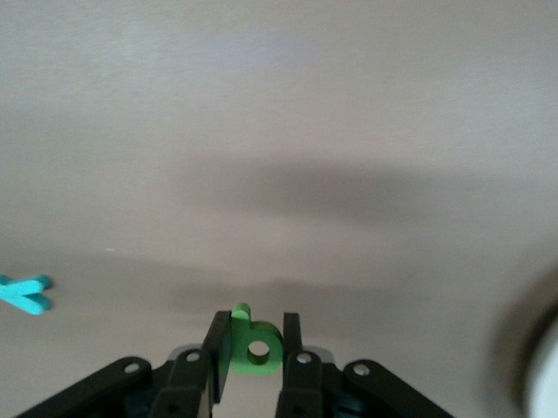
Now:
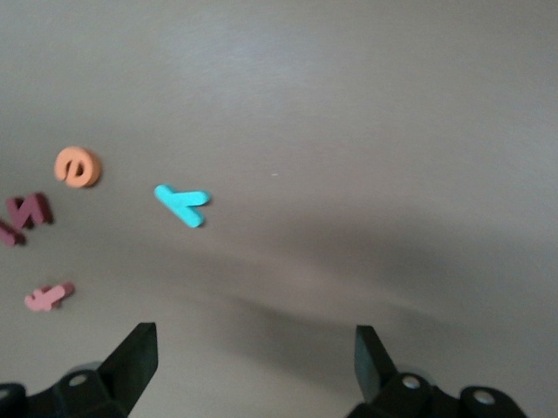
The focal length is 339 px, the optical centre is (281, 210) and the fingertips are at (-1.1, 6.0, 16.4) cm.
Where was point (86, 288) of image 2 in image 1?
out of view
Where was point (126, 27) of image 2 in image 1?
out of view
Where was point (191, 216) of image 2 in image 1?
[30, 305]
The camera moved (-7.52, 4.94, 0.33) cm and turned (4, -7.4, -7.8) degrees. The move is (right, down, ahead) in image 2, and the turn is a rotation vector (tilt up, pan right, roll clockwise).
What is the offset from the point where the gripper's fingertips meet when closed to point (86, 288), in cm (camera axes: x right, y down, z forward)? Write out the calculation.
In image 1: out of view, so can't triangulate
Estimated depth ≈ 23.9 cm
Right of the camera ≈ -13.9 cm
Down from the camera ≈ 5.6 cm
From the fingertips = (right, down, depth) − fingertips = (-13.9, 5.6, 23.9) − (-1.1, 6.0, 16.4) = (-12.8, -0.4, 7.5) cm
If I closed now, would that point be between the fingertips? no
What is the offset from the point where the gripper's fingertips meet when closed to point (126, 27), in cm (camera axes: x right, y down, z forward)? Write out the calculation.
In image 1: out of view, so can't triangulate
Estimated depth ≈ 20.4 cm
Right of the camera ≈ -9.4 cm
Down from the camera ≈ -11.2 cm
From the fingertips = (right, down, depth) − fingertips = (-9.4, -11.2, 20.4) − (-1.1, 6.0, 16.4) = (-8.3, -17.2, 4.0) cm
If I closed now, would that point be between the fingertips? no
